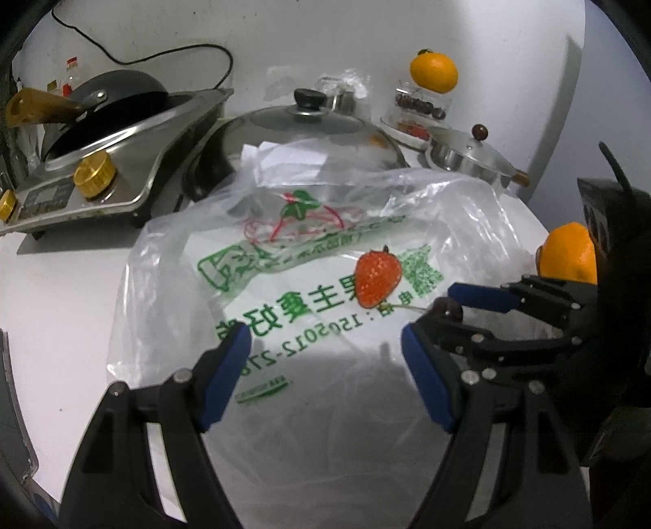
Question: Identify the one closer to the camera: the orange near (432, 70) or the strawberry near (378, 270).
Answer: the strawberry

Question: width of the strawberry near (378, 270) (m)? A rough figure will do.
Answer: 0.04 metres or so.

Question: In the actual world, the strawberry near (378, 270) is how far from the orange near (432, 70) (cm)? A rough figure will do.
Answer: ~42 centimetres

